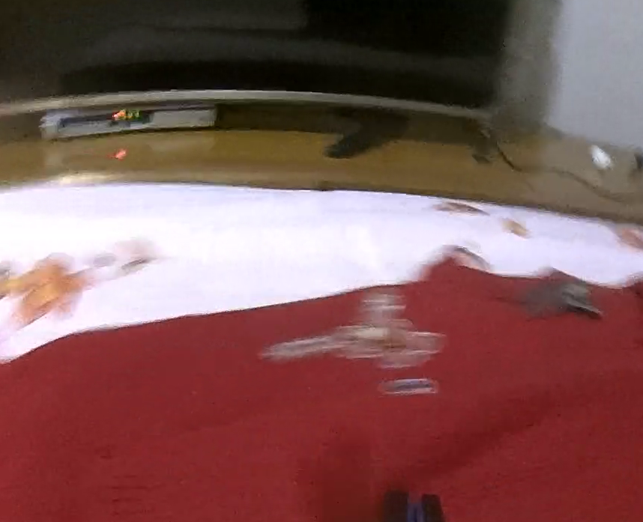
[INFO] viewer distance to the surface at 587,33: 97.9 cm
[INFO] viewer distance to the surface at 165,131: 80.0 cm
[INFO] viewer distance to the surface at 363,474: 15.2 cm
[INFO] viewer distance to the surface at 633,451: 16.3 cm
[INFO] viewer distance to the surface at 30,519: 12.7 cm
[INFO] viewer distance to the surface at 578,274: 28.0 cm
